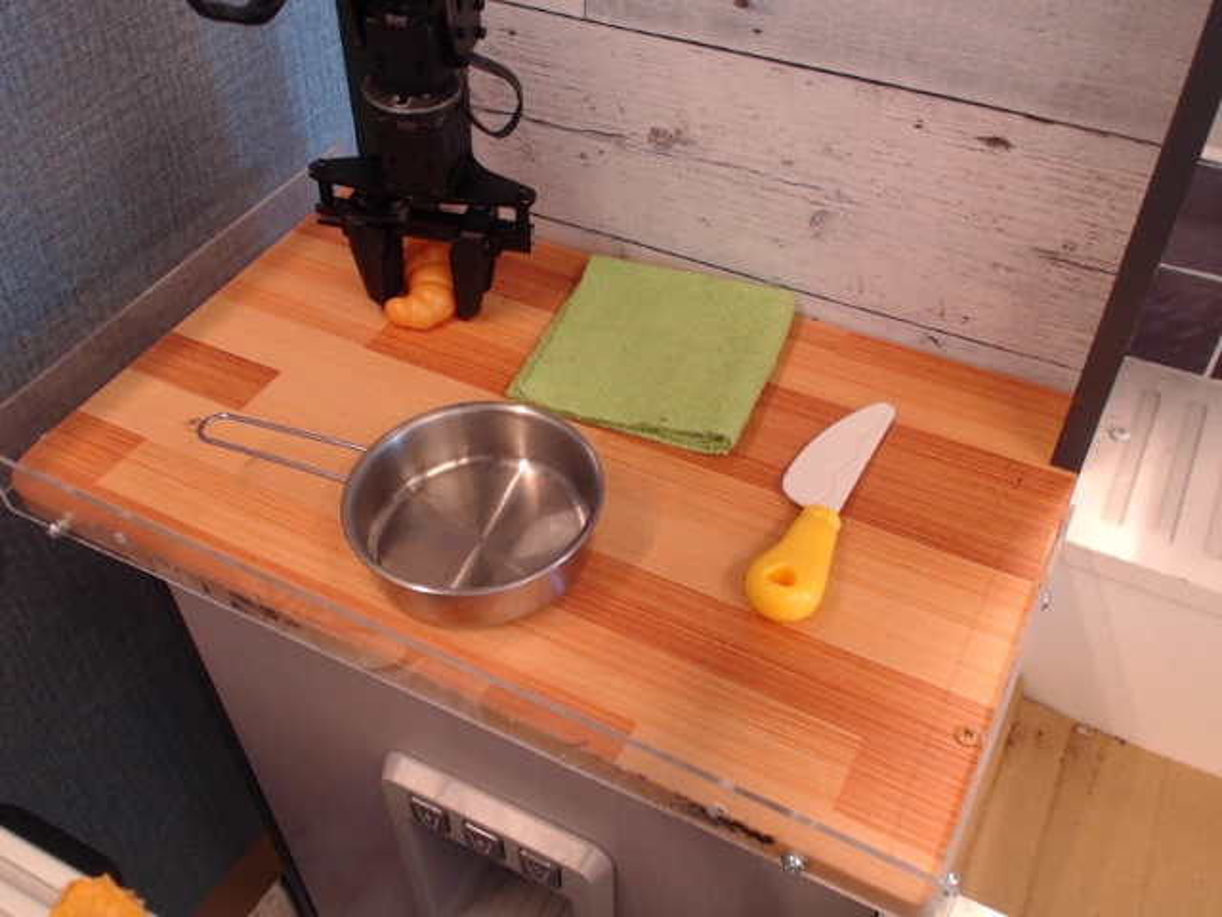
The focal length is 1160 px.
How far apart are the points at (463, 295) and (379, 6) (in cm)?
13.2
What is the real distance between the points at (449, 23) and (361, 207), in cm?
10.3
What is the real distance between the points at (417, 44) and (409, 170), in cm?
5.9
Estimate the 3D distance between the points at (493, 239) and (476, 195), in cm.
2.2
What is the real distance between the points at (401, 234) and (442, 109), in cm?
7.3
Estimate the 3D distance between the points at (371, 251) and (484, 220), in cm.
5.7
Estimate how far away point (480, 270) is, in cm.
53.2
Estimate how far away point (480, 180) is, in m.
0.53
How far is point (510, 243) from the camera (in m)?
0.53
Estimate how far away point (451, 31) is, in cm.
46.8
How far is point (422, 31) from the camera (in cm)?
46.1
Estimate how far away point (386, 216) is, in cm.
53.5
